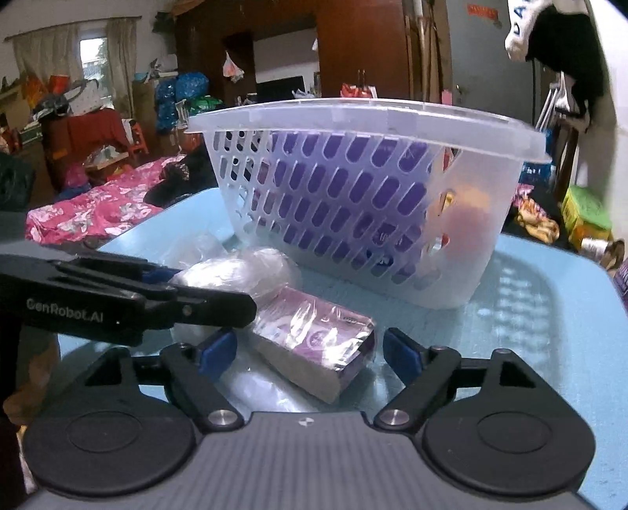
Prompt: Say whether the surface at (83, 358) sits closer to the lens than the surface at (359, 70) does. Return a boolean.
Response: true

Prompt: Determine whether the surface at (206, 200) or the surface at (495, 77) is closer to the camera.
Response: the surface at (206, 200)

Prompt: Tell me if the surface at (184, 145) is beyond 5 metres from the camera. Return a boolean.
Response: false

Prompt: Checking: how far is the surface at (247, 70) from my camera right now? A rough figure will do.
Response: about 2.7 metres

